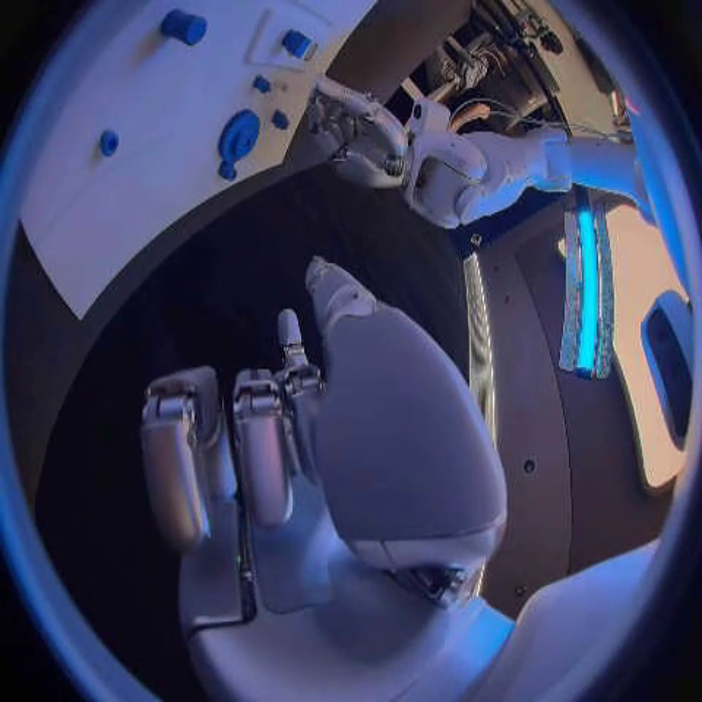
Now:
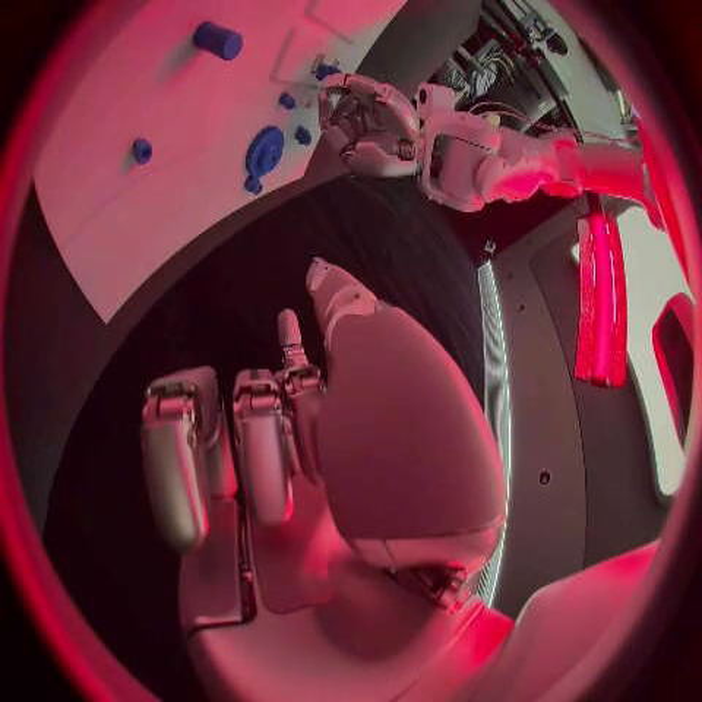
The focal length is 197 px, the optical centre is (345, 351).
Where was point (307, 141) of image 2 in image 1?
[285, 125]
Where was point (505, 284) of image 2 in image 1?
[491, 276]
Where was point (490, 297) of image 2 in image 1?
[476, 289]
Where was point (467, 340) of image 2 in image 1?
[453, 331]
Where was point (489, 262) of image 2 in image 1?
[474, 254]
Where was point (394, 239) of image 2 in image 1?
[379, 229]
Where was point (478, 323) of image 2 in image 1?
[464, 315]
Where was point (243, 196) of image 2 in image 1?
[217, 183]
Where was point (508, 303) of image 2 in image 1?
[493, 295]
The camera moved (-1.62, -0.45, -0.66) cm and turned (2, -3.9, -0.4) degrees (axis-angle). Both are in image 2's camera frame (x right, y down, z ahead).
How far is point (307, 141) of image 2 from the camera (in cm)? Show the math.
Match in image 1: (285, 125)
Lens distortion: too large to triangulate
Estimated depth ≈ 22.9 cm
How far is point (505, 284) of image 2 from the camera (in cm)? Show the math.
Match in image 1: (491, 276)
Lens distortion: too large to triangulate
Estimated depth ≈ 176.3 cm
